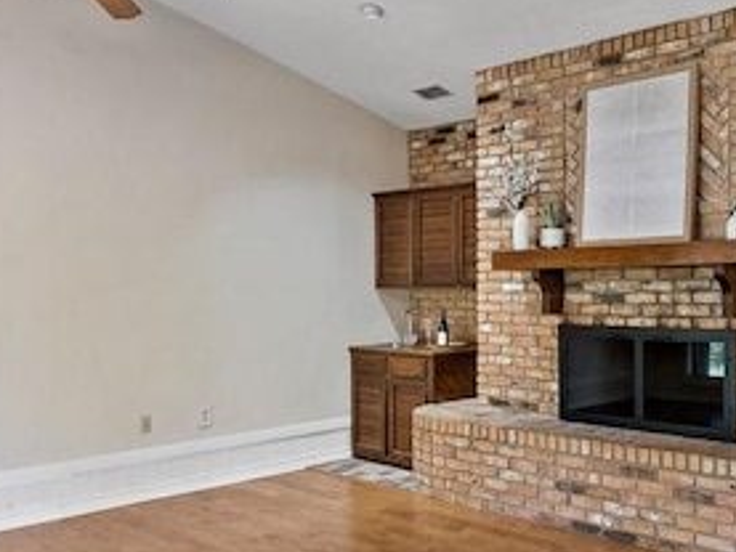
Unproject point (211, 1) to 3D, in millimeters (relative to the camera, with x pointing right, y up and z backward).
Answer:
(-983, 1796, -5398)

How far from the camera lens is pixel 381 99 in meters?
6.41

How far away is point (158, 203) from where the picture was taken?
5612 mm

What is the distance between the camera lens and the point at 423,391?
5.95 metres

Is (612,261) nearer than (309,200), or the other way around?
(612,261)

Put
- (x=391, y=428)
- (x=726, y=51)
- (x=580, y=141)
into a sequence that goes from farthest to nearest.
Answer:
1. (x=391, y=428)
2. (x=580, y=141)
3. (x=726, y=51)

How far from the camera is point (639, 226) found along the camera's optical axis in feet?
14.2

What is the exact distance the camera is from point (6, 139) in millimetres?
5036

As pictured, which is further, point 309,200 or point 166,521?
point 309,200

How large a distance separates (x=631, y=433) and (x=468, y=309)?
231 cm

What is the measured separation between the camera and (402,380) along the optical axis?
240 inches

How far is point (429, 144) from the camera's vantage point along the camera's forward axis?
22.3 ft

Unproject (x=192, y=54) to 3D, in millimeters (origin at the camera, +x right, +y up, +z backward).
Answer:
(-1168, 1539, -5761)

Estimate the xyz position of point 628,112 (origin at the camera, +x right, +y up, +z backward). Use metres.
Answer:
(1.51, 0.94, -4.44)

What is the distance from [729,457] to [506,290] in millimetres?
1936

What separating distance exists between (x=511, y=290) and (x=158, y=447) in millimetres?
2525

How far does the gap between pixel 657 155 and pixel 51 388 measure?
12.6 feet

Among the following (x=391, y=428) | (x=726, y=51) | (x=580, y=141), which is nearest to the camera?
(x=726, y=51)

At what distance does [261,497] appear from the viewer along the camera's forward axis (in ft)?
17.5

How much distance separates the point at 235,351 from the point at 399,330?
1.59 metres

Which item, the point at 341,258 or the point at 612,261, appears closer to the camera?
the point at 612,261

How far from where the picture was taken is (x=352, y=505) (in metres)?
5.02

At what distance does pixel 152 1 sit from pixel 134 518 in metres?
3.29
